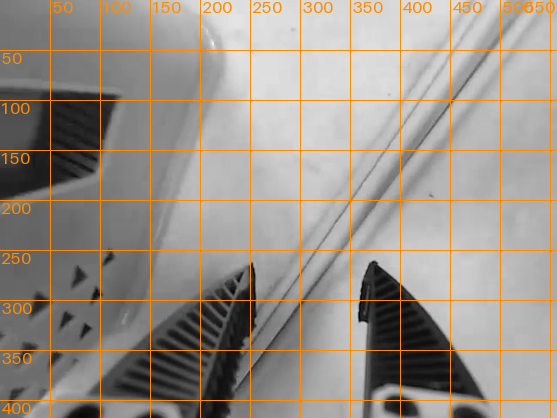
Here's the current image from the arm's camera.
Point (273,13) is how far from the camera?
approximately 12.9cm
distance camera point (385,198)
approximately 14.2cm
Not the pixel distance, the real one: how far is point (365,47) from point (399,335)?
approximately 8.8cm
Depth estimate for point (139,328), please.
approximately 17.5cm
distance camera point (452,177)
approximately 13.7cm
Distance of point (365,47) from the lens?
approximately 12.8cm
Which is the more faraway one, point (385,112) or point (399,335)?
point (385,112)
